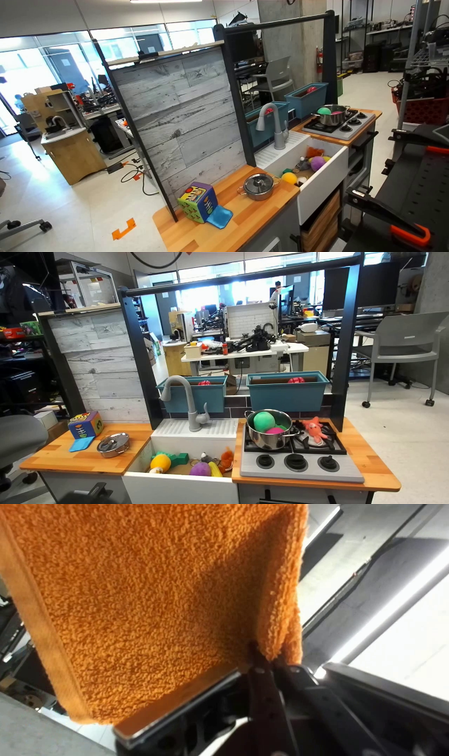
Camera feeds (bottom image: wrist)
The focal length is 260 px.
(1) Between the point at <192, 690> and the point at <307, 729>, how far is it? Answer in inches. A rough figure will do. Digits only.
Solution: 2
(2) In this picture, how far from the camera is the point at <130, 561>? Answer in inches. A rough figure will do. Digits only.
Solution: 6
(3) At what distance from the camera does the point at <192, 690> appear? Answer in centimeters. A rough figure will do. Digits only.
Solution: 10
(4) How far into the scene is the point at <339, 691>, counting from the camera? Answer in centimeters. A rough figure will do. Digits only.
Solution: 12
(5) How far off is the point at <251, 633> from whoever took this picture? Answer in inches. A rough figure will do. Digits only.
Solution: 6
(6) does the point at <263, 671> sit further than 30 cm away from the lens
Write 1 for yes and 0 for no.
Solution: 0
